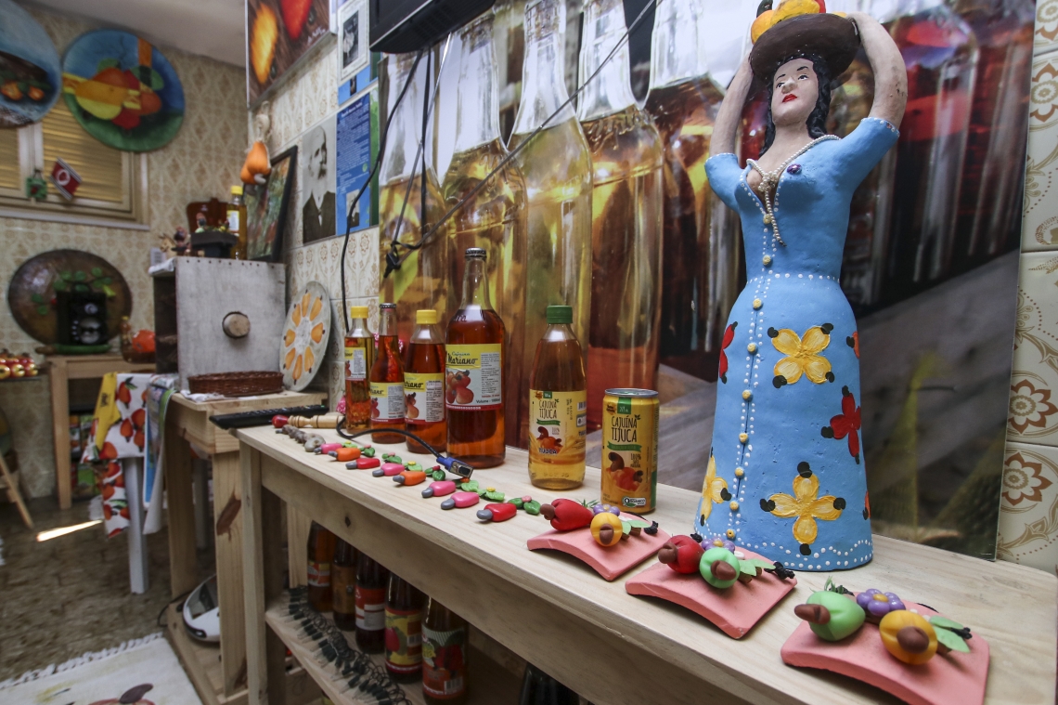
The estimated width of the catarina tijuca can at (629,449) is 5.7 cm.
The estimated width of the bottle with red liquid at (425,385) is 5.6 cm.
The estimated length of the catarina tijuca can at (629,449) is 12.6 cm.
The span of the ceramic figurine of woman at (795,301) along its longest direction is 47.2 cm.
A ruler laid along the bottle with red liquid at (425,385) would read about 20.4 cm.
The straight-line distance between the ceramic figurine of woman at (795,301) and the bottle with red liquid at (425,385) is 52.2 cm.
